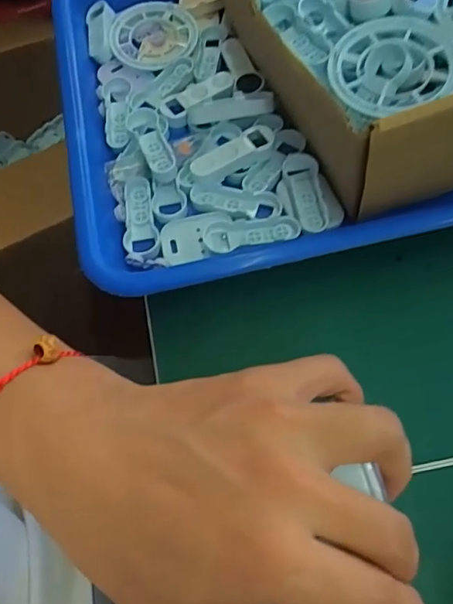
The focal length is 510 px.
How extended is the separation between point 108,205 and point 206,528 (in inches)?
7.41

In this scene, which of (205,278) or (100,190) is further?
(100,190)

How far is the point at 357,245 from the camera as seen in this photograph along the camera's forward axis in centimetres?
24.1

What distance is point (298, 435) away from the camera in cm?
15.8

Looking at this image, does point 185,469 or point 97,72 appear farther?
point 97,72

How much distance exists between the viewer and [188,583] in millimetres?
144

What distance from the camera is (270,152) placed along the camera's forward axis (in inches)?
10.97

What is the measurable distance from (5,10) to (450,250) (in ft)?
2.700

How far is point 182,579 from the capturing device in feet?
0.472

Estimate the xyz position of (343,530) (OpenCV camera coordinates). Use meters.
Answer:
(0.034, 0.067, 0.151)

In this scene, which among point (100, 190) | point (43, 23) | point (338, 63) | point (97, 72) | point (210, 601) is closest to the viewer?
point (210, 601)

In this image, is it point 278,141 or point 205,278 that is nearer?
point 205,278

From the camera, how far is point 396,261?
251 millimetres

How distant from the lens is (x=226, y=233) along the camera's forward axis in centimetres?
26.8

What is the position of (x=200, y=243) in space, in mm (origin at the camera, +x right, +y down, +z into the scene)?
(-14, -31, 272)

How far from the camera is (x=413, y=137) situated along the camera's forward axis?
20.9cm

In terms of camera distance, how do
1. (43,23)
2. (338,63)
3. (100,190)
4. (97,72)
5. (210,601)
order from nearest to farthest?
(210,601)
(338,63)
(100,190)
(97,72)
(43,23)

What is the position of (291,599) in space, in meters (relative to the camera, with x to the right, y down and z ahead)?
(0.018, 0.081, 0.142)

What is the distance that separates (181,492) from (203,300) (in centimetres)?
11.5

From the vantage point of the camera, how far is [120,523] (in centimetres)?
14.4

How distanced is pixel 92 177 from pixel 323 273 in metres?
0.136

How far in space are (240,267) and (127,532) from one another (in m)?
0.130
